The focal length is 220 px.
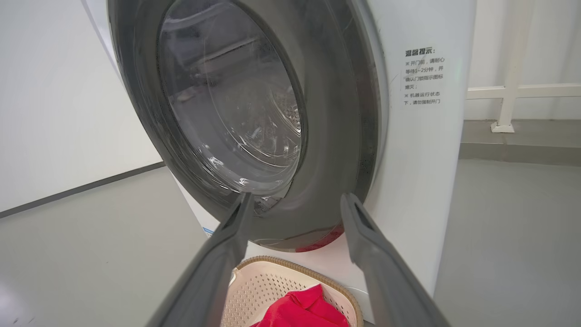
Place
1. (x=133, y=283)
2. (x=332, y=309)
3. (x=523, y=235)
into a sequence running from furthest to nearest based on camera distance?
1. (x=133, y=283)
2. (x=523, y=235)
3. (x=332, y=309)

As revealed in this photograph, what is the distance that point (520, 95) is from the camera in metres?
0.802

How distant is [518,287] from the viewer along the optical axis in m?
0.447

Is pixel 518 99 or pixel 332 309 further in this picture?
pixel 518 99

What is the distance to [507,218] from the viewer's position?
0.603 meters

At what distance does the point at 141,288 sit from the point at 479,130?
1379 millimetres

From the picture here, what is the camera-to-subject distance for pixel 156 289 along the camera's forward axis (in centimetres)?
68.2

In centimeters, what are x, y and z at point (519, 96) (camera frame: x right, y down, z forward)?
(87.1, -32.6, 80.9)

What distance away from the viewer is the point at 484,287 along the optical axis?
466 mm

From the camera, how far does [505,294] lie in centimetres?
44.2

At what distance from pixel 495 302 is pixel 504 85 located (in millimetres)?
841

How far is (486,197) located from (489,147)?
0.875ft

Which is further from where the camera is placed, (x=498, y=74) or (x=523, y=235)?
(x=498, y=74)

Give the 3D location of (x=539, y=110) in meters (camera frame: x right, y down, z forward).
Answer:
(0.953, -0.273, 0.802)

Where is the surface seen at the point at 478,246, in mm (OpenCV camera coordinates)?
(478, 163, 553)

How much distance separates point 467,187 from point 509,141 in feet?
0.876

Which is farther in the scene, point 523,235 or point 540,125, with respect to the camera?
point 540,125

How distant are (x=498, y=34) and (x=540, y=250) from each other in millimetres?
771

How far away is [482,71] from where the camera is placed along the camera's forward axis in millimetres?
866

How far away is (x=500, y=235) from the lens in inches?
22.13

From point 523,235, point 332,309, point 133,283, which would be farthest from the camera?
point 133,283

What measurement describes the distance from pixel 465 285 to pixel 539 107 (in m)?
0.827

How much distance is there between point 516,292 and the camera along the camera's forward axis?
1.442 ft
